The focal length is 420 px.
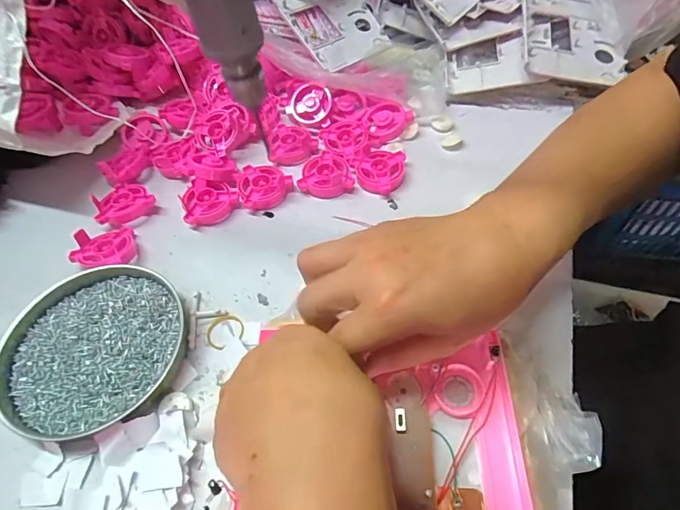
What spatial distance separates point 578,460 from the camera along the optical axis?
248mm

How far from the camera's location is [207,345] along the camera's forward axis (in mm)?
334

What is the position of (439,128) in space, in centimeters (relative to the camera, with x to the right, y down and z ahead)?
(11.0, -13.9, 46.0)

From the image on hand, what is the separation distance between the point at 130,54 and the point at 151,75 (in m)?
0.03

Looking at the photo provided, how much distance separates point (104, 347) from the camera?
32.9 centimetres

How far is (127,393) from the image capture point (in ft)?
1.01

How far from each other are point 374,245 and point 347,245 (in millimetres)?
17

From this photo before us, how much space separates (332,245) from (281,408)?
0.328 ft

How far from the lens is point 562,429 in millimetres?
251

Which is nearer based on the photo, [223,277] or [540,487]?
[540,487]

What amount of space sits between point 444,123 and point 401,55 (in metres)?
0.12

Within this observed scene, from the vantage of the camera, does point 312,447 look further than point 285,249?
No

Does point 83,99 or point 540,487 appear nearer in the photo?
point 540,487

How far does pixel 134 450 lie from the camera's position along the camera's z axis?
0.943ft

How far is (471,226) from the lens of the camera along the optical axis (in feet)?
0.74

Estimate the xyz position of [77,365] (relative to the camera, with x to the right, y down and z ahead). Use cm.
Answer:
(-20.2, 8.5, 32.2)

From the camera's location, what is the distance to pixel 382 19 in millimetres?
535

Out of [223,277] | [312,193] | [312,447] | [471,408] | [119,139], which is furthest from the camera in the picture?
[119,139]

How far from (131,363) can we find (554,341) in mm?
323

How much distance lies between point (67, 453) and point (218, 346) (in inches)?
4.72

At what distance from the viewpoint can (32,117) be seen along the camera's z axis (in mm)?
445

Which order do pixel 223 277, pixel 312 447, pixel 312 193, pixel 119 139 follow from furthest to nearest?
pixel 119 139 > pixel 312 193 > pixel 223 277 > pixel 312 447

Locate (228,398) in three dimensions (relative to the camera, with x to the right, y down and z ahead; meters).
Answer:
(-0.052, 0.067, 0.196)
